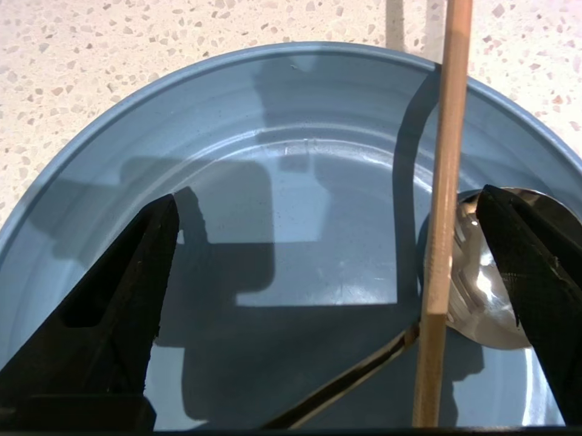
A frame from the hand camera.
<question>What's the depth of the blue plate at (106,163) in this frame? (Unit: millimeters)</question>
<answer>120 millimeters, roughly.</answer>
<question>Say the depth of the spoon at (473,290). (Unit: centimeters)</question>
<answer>It's about 12.0 centimeters away.</answer>
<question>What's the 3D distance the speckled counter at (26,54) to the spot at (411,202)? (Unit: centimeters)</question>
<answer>Roughly 15.1 centimeters in a straight line.</answer>
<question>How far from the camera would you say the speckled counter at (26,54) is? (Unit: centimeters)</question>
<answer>Approximately 14.8 centimeters.</answer>
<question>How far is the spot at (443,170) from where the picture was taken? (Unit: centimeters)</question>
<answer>I'd say 11.3 centimeters.</answer>
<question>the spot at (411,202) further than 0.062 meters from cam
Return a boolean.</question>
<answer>True</answer>
